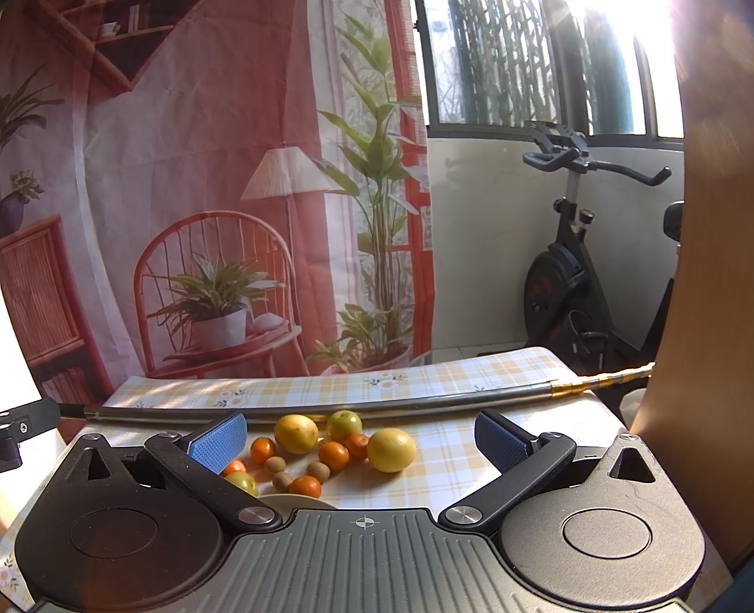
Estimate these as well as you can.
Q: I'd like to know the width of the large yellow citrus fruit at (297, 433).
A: 2.3 inches
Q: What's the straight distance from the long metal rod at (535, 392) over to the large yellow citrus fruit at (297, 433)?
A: 14.1 inches
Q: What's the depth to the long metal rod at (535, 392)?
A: 19.4 inches
